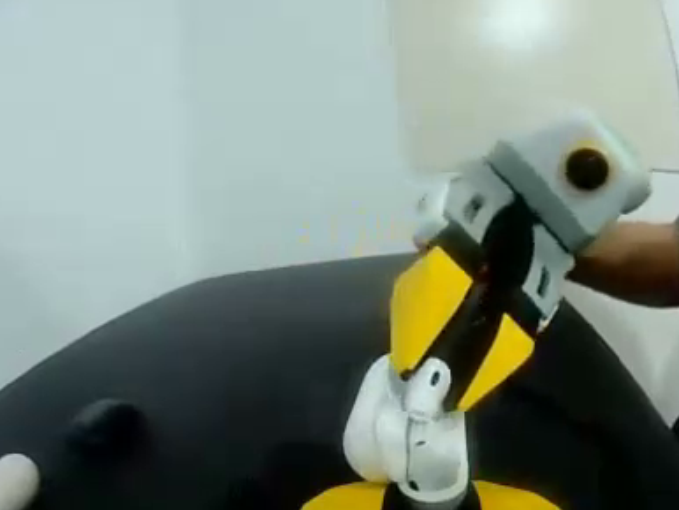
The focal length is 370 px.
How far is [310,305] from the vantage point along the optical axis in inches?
16.68

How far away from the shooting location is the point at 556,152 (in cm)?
15.5

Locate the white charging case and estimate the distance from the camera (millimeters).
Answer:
[405,437], 95 millimeters

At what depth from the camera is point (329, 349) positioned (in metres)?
0.28

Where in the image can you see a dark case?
[102,426]

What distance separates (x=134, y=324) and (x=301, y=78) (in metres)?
0.55

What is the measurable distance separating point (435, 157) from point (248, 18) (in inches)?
21.63

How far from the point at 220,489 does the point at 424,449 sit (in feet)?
0.34

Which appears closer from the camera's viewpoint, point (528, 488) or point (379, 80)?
point (528, 488)

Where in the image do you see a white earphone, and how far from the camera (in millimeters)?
(426, 384), 111 millimeters

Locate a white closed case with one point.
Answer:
[6,491]

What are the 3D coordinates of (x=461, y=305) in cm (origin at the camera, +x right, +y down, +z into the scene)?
(4.4, 1.8, 13.0)

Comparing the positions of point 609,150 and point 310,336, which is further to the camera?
point 310,336

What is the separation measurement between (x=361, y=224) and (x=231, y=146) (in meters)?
0.34

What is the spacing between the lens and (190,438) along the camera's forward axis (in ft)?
0.60

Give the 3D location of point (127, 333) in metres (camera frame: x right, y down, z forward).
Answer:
(-0.314, 0.095, 0.470)

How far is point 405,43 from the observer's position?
2.092 ft

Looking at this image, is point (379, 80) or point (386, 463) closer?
point (386, 463)

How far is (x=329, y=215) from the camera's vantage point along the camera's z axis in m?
0.73

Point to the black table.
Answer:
(211, 387)

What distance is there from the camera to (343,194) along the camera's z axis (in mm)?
720

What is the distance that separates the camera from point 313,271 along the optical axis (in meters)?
0.65
